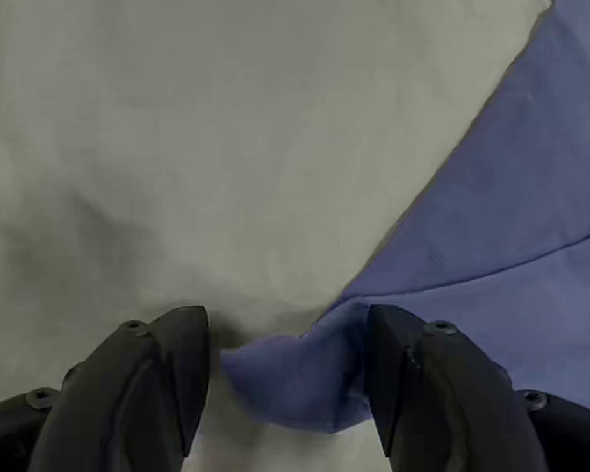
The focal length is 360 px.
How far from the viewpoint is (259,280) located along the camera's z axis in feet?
0.40

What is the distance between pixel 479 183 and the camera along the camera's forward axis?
143mm

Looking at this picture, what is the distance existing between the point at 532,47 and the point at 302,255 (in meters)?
0.18

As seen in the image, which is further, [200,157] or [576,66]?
[576,66]

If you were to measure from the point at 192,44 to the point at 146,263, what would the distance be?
3.35 inches

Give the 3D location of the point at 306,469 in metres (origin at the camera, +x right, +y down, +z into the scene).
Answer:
(0.005, 0.098, 0.134)

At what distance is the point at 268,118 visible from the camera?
0.413 feet

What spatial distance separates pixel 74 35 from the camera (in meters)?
0.11

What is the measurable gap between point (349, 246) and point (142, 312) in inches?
2.94

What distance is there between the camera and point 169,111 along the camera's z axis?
0.12 m

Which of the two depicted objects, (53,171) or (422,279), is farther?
(422,279)

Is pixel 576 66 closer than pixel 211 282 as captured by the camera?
No

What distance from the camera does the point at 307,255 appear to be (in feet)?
0.42

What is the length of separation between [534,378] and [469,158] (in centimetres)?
12.4

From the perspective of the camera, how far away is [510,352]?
0.16m

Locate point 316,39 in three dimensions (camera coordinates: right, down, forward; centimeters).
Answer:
(1.0, -8.1, 13.5)

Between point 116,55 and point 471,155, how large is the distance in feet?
0.51

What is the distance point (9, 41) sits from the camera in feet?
0.35

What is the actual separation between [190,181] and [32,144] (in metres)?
0.06

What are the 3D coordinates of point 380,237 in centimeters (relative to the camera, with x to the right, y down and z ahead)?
(3.2, 0.1, 13.3)

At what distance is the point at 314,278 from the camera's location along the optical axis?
12.7cm
